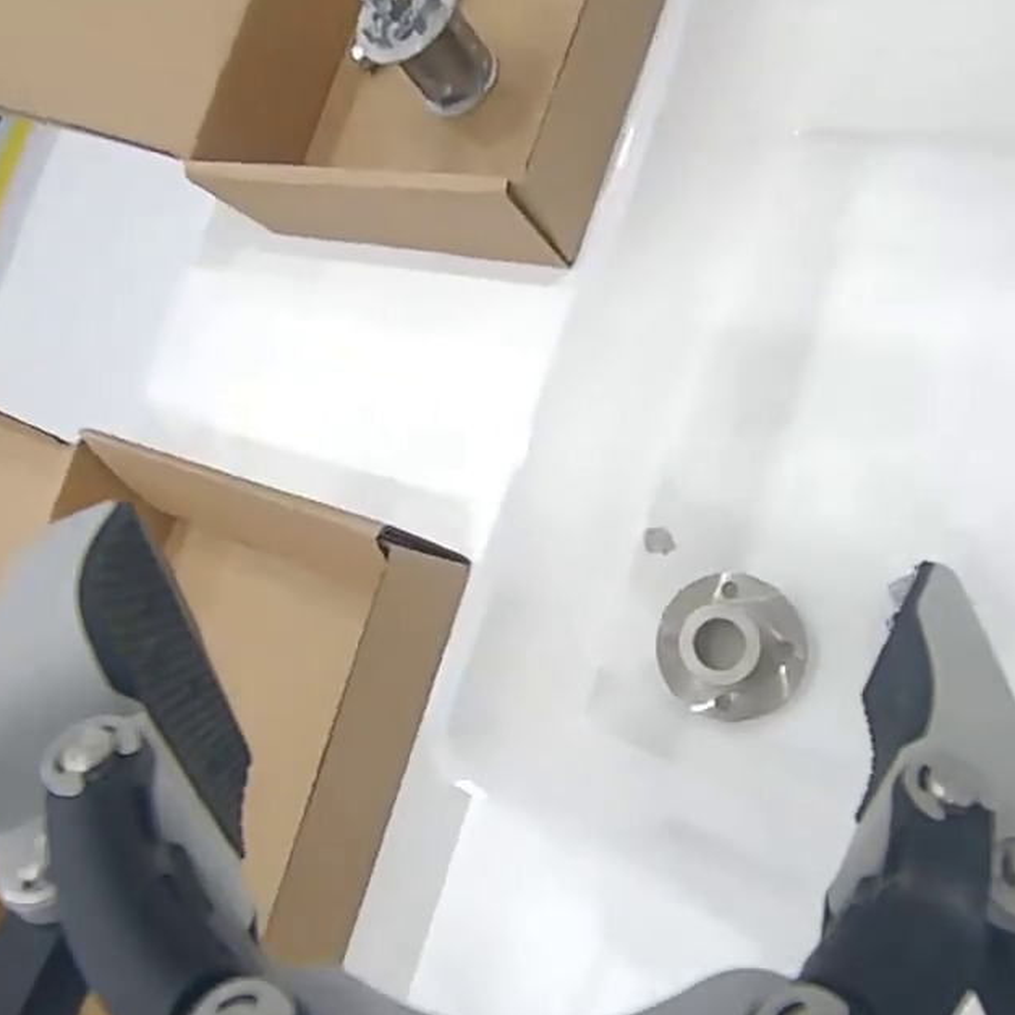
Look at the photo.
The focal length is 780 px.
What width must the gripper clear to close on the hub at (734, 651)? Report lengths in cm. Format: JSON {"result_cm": 5.5}
